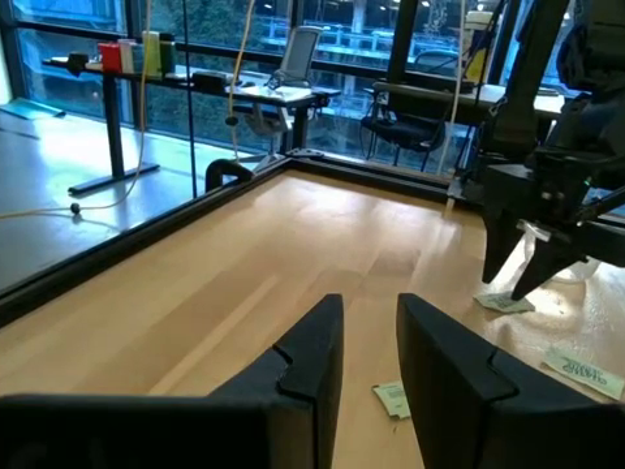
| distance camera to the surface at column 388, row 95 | 43 inches |
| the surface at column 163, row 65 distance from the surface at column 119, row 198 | 35 inches |
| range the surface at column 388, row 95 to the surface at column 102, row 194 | 84 inches |
